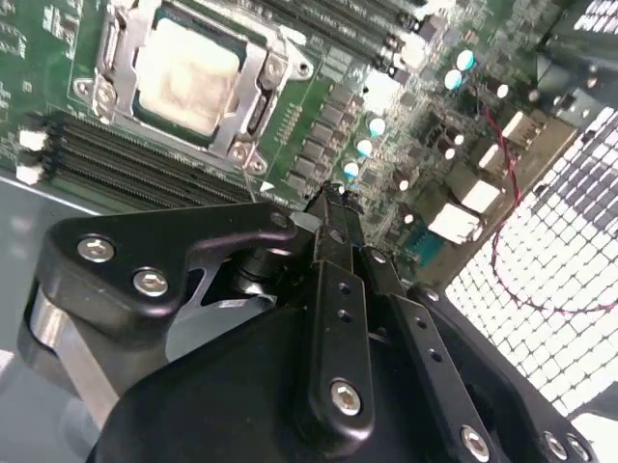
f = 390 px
Q1. does pixel (136, 99) sit further than 8 cm away from the lens
(Y/N)
A1. Y

Q2. How much extra depth does pixel (358, 296) have over pixel (437, 430)?
A2. 2.7 cm

Q3. What's the range from the camera to pixel (82, 380)?
A3. 6.6 cm

Q4. From the camera, how far is pixel (557, 370)?
A4. 13.5 cm

Q5. What depth would a depth sensor at the camera report for pixel (510, 436)?
A5. 8.2 cm

Q6. Find the distance between pixel (83, 352) and the camera.
A6. 6.5 cm

